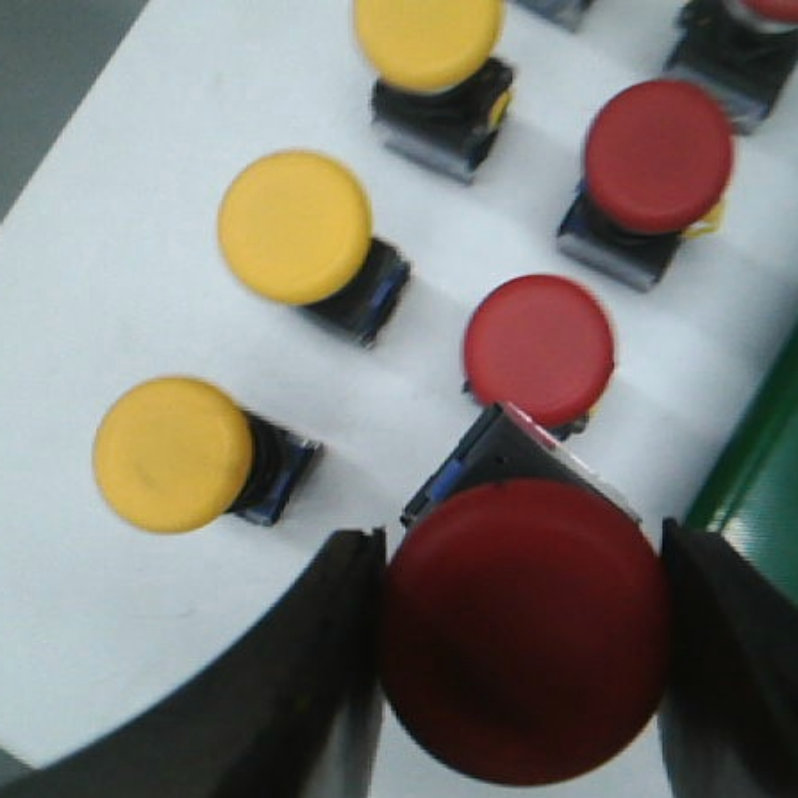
Would the centre of the photo get closer to the red button at <657, 147> if the red button at <657, 147> were nudged slightly leftward?
yes
Suppose a straight sweep across the picture passes the round glossy yellow button at <423, 45> and then the red button at <657, 147>. Does it end on the right or left side?
right
